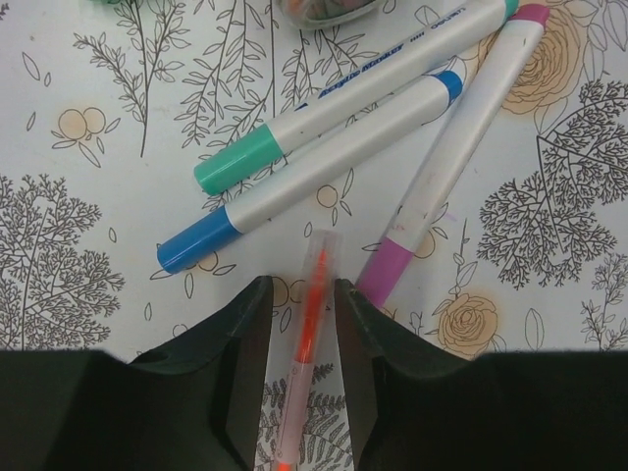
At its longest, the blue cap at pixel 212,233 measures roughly 0.030m.
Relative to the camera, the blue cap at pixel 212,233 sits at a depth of 0.136m.
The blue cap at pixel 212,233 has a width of 0.012m.
